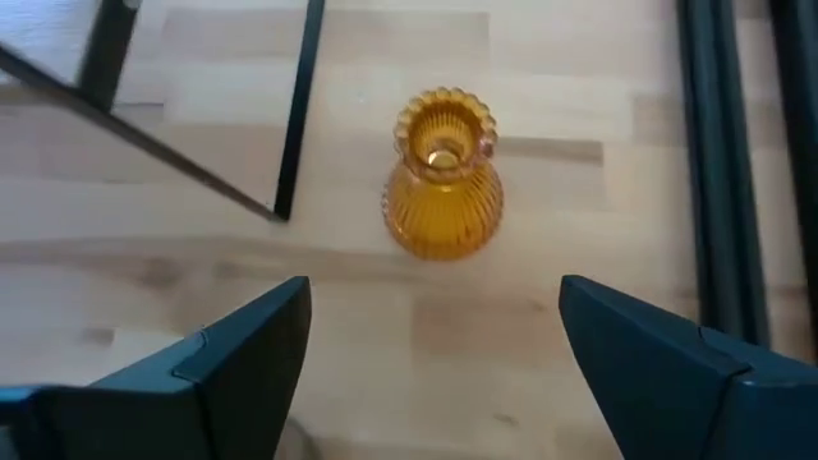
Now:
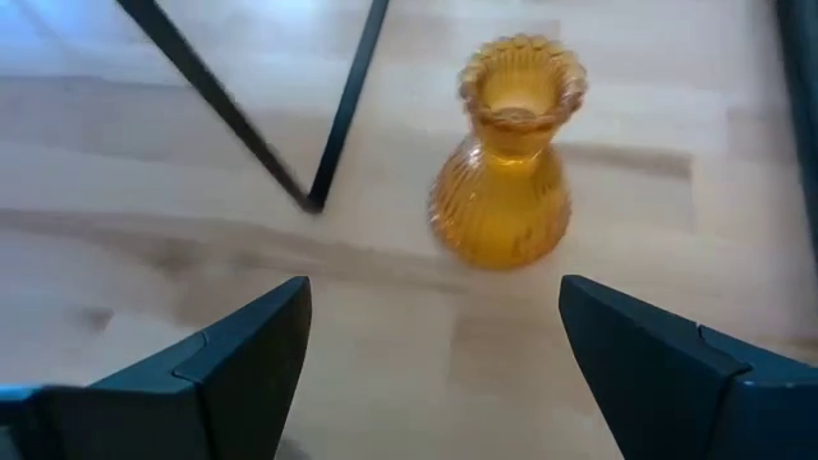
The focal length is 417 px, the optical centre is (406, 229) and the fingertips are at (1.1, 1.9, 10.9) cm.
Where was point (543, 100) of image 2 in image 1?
[465, 143]
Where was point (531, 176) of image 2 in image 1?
[463, 192]
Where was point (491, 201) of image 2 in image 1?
[433, 212]
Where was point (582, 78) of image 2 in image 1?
[492, 129]
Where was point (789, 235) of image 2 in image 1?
[678, 209]
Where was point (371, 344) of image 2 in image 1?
[346, 333]
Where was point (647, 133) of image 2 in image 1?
[564, 122]
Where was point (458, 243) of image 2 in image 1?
[410, 242]
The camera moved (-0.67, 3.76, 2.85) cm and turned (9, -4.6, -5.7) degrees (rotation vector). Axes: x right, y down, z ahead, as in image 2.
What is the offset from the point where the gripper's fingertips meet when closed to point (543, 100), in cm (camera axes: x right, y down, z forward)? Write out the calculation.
In image 1: (465, 143)
Lens distortion: small
Without the rotation = (465, 143) rotated by (-9, 4.6, 5.7) degrees = (503, 217)
Parallax in y = 217 - 100 = 117 px
Pixels from centre = 217 - 229 = -12 px
Depth = (focal length × move down - pixels from centre × move ahead) / parallax = (417 × 3.76 - (-12) × 2.85) / 117 = (1567.92 - (-34.2)) / 117 = 1602.12 / 117 = 13.7 cm
Right of the camera = (x - centre x) × depth / focal length = (543 - 406) × 13.7 / 417 = 4.5 cm
Down from the camera = (y - centre y) × depth / focal length = (100 - 229) × 13.7 / 417 = -4.2 cm
From the fingertips = (right, down, depth) - fingertips = (4.5, -4.2, 13.7) - (1.1, 1.9, 10.9) = (3.4, -6.1, 2.8) cm
Between the fingers? no
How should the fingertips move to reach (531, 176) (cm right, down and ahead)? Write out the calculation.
In image 1: (463, 192)
Lens distortion: small
Without the rotation = (463, 192) rotated by (-9, 4.6, 5.7) degrees = (498, 265)
Parallax in y = 265 - 176 = 89 px
Pixels from centre = 265 - 229 = 36 px
Depth = (focal length × move down - pixels from centre × move ahead) / parallax = (417 × 3.76 - 36 × 2.85) / 89 = (1567.92 - 102.6) / 89 = 1465.32 / 89 = 16.5 cm
Right of the camera = (x - centre x) × depth / focal length = (531 - 406) × 16.5 / 417 = 4.9 cm
Down from the camera = (y - centre y) × depth / focal length = (176 - 229) × 16.5 / 417 = -2.1 cm
From the fingertips = (right, down, depth) - fingertips = (4.9, -2.1, 16.5) - (1.1, 1.9, 10.9) = (3.8, -4.0, 5.6) cm
Between the fingers? no
